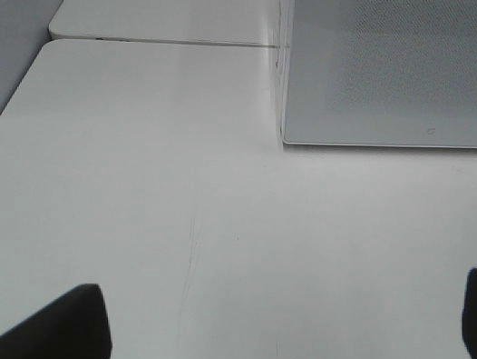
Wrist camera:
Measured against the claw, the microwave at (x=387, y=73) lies right.
